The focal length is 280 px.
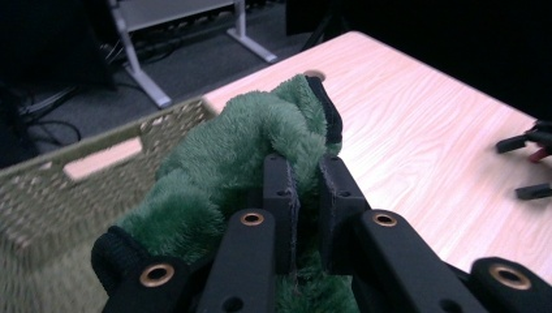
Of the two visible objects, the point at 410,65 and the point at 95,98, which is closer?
the point at 410,65

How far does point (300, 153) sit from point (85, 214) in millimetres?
356

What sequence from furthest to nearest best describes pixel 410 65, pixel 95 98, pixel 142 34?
pixel 142 34 > pixel 95 98 > pixel 410 65

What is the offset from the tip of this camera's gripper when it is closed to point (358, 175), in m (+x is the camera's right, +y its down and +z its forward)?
(0.118, 0.021, 0.323)

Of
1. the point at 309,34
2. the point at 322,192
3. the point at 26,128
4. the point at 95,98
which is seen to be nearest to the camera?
the point at 322,192

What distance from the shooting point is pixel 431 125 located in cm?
52.3

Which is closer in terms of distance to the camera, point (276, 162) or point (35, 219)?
point (276, 162)

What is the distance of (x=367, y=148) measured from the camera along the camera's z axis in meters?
0.475

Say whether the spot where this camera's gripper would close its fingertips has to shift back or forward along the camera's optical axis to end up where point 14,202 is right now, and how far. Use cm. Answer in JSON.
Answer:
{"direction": "forward", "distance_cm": 17.7}

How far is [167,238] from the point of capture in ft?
0.307

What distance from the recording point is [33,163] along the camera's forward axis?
0.282m

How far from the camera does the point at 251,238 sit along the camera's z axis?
0.063m

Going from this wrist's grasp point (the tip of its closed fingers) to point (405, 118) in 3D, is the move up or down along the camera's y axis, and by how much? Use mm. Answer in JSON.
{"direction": "up", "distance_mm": 81}

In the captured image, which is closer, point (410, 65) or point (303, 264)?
point (303, 264)

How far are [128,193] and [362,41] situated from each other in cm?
64.1

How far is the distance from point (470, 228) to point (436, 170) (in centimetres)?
10.3

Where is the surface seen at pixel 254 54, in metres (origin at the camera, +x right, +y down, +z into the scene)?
(-0.145, -0.684, 1.885)

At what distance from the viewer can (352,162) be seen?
45.3cm

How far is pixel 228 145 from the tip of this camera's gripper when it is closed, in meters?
0.032

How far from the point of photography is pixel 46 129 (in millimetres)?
1372

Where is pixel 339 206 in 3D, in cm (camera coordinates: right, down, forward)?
(1.7, 1.4, 7.7)

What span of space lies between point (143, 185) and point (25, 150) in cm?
128.3

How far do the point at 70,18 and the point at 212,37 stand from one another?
3.102 ft

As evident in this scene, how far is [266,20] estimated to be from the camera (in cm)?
222.6

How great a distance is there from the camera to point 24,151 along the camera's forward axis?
122.4 cm

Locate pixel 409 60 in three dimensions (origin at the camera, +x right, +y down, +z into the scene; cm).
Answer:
(31.7, -22.9, 67.0)

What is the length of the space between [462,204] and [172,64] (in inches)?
69.22
